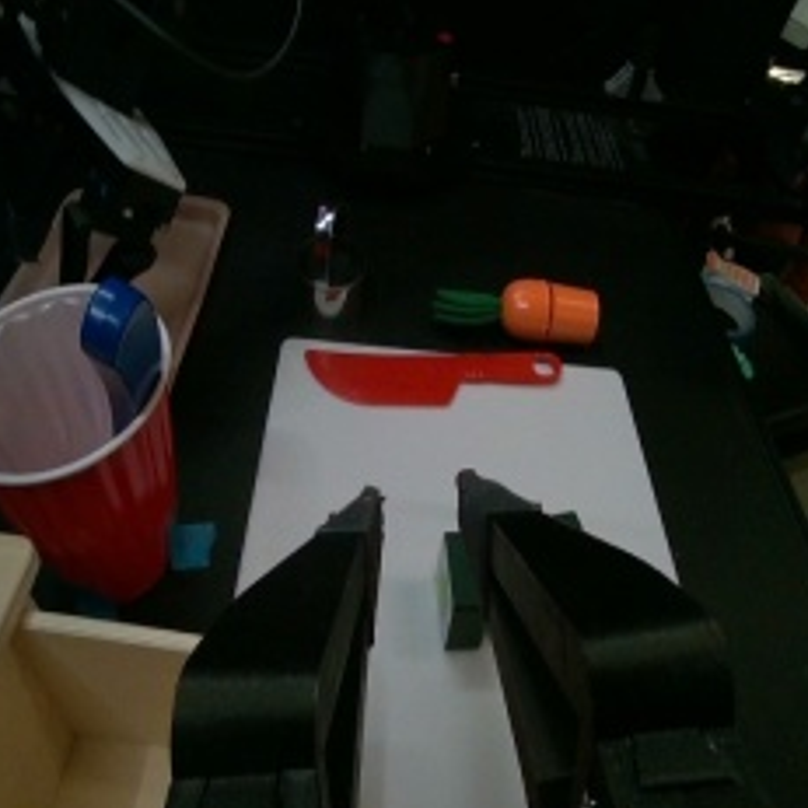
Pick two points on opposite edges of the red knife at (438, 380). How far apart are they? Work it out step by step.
Physical size ≈ 17.2 cm
Edges: (316, 378), (553, 382)
Apparent size = √((553 - 316)² + (382 - 378)²) = 237 px
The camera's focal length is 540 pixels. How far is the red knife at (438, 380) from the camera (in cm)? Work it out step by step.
Distance = focal length · physical size / apparent size = 540 · 17.2 / 237 = 39.2 cm
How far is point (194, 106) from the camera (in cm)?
58.5
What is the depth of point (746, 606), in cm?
31.7
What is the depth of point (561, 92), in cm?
66.0
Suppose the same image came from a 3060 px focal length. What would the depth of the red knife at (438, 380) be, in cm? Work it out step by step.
Distance = focal length · physical size / apparent size = 3060 · 17.2 / 237 = 222.1 cm
